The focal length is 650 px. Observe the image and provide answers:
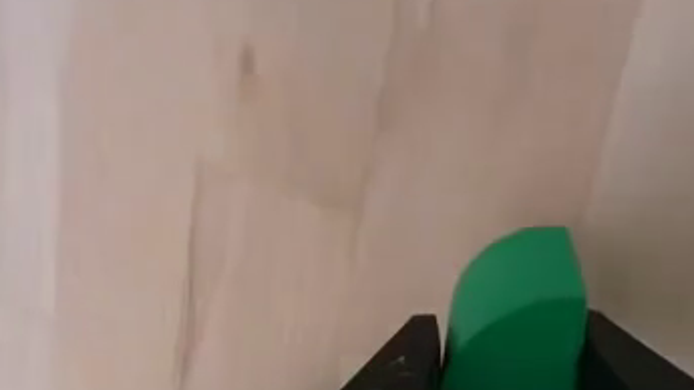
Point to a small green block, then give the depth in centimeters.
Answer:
[511, 366], 9.0 centimeters

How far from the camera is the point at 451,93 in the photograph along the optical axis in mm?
124

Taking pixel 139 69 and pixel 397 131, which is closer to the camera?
pixel 397 131

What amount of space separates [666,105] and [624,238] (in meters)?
0.02

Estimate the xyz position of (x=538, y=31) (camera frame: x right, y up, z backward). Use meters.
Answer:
(0.034, 0.029, -0.114)

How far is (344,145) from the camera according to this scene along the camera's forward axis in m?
0.14

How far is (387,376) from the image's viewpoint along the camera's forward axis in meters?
0.08

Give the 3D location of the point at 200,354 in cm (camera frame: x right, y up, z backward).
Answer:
(-3.5, -3.9, -16.3)

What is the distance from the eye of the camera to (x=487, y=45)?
0.12m

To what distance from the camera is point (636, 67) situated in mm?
105

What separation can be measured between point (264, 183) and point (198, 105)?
2.5cm

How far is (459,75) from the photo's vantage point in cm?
12.3

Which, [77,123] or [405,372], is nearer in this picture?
[405,372]

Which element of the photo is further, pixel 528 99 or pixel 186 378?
pixel 186 378

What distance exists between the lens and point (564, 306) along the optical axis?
0.288 ft

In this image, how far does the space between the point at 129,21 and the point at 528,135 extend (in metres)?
0.10

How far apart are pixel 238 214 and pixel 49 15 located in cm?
7.7

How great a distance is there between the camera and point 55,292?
18.9 centimetres
